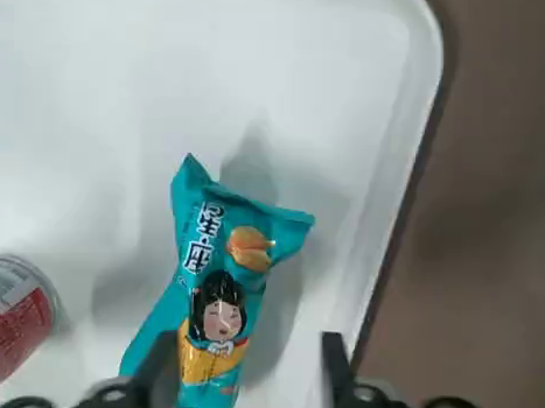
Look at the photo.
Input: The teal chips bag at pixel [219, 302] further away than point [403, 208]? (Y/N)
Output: N
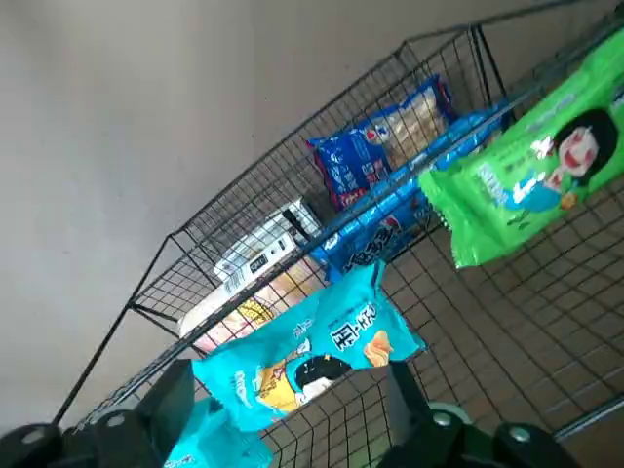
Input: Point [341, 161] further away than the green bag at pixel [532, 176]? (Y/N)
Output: Y
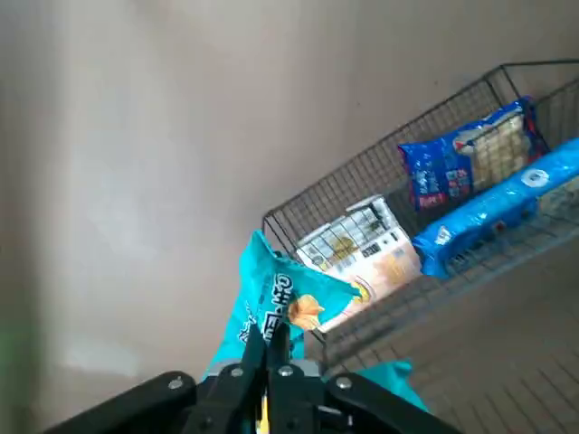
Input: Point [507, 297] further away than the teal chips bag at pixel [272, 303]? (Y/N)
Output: Y
